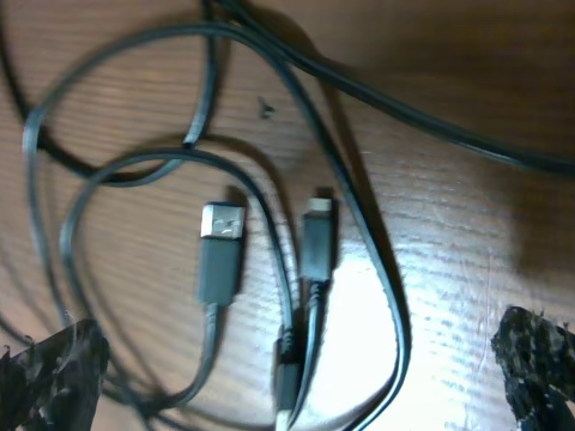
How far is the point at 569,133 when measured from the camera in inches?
3.83

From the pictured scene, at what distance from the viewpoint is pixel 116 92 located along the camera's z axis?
6.11 inches

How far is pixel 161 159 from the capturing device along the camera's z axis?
0.15 metres

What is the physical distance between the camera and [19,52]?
0.17m

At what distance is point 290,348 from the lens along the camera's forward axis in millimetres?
142

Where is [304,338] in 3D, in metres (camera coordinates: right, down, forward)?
(0.007, 0.045, 0.144)

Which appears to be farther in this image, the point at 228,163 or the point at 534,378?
the point at 228,163

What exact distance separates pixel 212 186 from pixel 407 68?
79 mm

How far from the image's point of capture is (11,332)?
230mm

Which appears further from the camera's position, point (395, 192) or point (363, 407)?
point (363, 407)

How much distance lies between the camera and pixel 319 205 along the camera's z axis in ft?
0.42

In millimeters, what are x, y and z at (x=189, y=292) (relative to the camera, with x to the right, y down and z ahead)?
(-41, 32, 163)

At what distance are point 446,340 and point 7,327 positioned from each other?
0.796 ft

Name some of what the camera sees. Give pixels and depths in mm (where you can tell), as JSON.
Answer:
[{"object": "black cords", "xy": [212, 329]}, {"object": "plug", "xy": [221, 244], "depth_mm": 142}]

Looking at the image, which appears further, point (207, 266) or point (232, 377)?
point (232, 377)

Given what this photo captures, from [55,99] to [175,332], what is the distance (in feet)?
0.38

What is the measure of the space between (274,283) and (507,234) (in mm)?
79

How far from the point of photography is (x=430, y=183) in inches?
4.49
